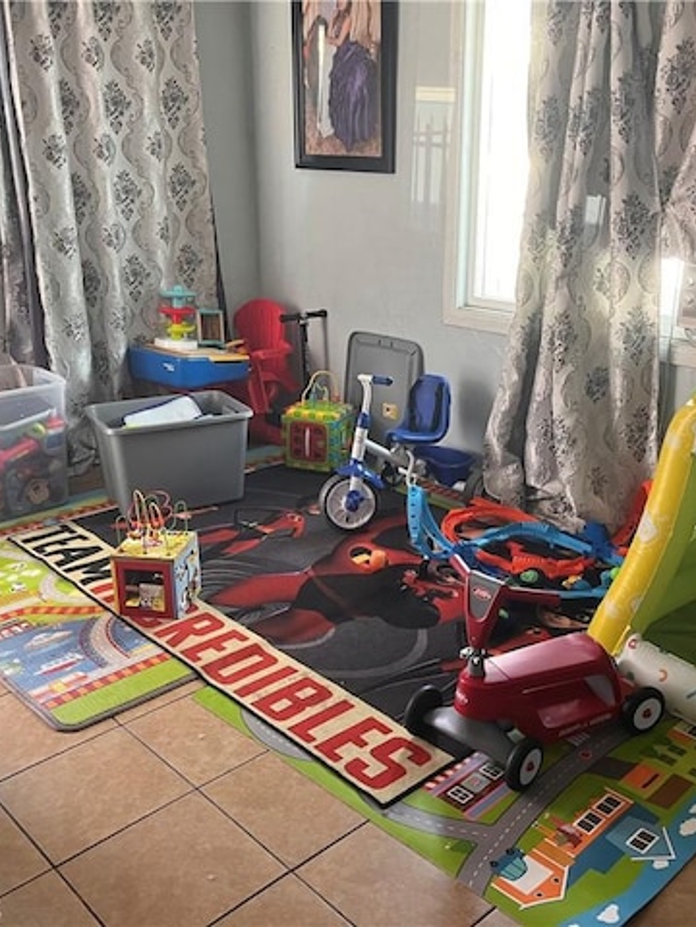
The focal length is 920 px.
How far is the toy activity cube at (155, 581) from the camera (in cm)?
255.1
